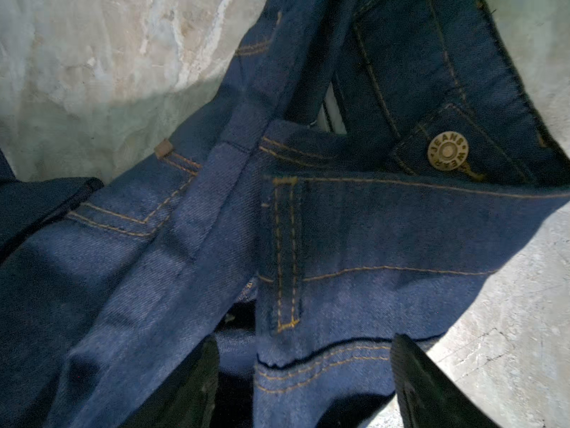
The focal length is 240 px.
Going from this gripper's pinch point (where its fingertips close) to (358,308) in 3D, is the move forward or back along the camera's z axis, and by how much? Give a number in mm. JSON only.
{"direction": "forward", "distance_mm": 19}

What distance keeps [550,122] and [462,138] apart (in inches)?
2.07

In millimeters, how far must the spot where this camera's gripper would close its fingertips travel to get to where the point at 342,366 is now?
39

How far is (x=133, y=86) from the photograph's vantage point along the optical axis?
200mm

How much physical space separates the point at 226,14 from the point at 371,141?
12.7 centimetres

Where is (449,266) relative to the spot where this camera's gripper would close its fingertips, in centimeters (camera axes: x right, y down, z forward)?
(7.0, -2.6, 1.1)

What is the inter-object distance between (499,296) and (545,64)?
0.420 feet

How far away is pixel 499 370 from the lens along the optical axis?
15.3 cm

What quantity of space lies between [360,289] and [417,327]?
3.8 cm

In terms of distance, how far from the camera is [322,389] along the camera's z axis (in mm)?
119

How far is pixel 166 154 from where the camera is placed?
0.14 metres

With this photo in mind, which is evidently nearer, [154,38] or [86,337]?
[86,337]

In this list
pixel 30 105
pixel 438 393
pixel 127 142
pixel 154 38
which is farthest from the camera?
pixel 30 105

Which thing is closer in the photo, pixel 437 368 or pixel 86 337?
pixel 437 368

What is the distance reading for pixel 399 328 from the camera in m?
0.12

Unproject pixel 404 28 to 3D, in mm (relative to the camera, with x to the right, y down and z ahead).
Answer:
(68, -98, 129)

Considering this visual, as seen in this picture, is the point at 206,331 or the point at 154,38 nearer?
the point at 206,331

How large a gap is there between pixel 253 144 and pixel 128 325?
0.11m

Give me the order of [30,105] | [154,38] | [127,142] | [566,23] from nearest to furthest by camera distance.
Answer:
[566,23]
[154,38]
[127,142]
[30,105]

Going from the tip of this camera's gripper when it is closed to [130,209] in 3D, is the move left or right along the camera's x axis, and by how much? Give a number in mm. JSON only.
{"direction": "left", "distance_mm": 89}

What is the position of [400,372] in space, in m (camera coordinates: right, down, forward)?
(0.038, 0.049, 0.077)

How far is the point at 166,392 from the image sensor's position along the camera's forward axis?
7.4cm

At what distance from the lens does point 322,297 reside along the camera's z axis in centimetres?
11.0

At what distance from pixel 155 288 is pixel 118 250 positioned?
3.2 cm

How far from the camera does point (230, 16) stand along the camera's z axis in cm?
16.4

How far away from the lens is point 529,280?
5.40 inches

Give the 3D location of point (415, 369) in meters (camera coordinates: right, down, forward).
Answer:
(0.039, 0.043, 0.069)
